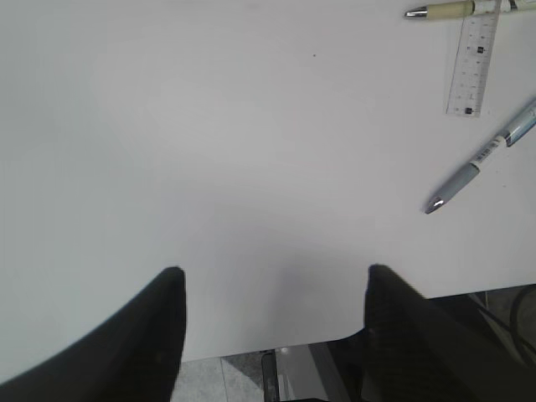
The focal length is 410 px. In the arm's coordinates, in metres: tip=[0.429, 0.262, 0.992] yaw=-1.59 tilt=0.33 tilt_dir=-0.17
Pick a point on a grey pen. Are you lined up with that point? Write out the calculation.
Grey pen: at (517, 127)
Spot straight below the gripper: (258, 214)
Gap right in the image ≈ 0.219 m
Gap up in the image ≈ 0.074 m
Image right, in the arm's axes = (cos(yaw), sin(yaw)) = (cos(-1.59), sin(-1.59)) = (-0.019, -1.000)
Image up, in the arm's axes = (-sin(yaw), cos(yaw)) = (1.000, -0.019)
Move = gap right * image right + gap up * image up = 0.219 * (-0.019, -1.000) + 0.074 * (1.000, -0.019) = (0.070, -0.220) m
Target = tip + move = (0.429, 0.262) + (0.070, -0.220) = (0.499, 0.042) m
Distance to move = sqrt(0.070^2 + (-0.220)^2) = 0.231 m
Lined up (within 0.02 m)? 0.231 >= 0.02, so no
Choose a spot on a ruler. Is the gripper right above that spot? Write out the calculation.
Ruler: at (479, 28)
Spot straight below the gripper: (258, 214)
Gap right in the image ≈ 0.186 m
Gap up in the image ≈ 0.158 m
Image right, in the arm's axes = (cos(yaw), sin(yaw)) = (cos(-1.59), sin(-1.59)) = (-0.019, -1.000)
Image up, in the arm's axes = (-sin(yaw), cos(yaw)) = (1.000, -0.019)
Move = gap right * image right + gap up * image up = 0.186 * (-0.019, -1.000) + 0.158 * (1.000, -0.019) = (0.154, -0.189) m
Target = tip + move = (0.429, 0.262) + (0.154, -0.189) = (0.583, 0.073) m
Distance to move = sqrt(0.154^2 + (-0.189)^2) = 0.244 m
Lined up (within 0.02 m)? 0.244 >= 0.02, so no
